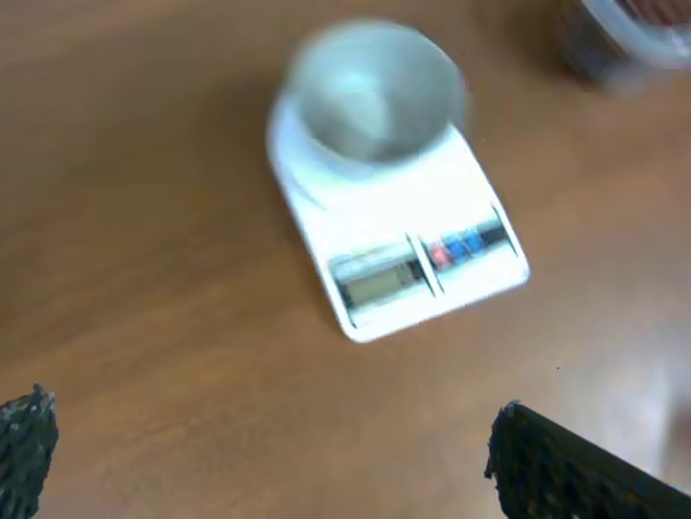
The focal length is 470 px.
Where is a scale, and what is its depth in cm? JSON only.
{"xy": [406, 231], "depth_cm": 36.0}
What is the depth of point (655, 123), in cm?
41.3
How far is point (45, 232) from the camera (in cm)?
38.7
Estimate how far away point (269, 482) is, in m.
0.327
